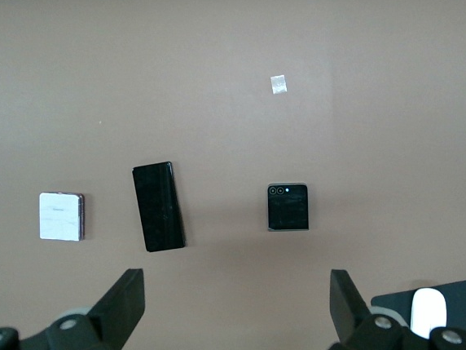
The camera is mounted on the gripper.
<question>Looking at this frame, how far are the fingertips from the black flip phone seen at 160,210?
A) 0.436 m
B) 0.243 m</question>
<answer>A</answer>
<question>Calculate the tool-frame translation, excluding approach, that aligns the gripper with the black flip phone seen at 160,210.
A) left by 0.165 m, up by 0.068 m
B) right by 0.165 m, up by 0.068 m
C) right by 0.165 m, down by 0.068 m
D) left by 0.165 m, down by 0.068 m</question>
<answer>D</answer>
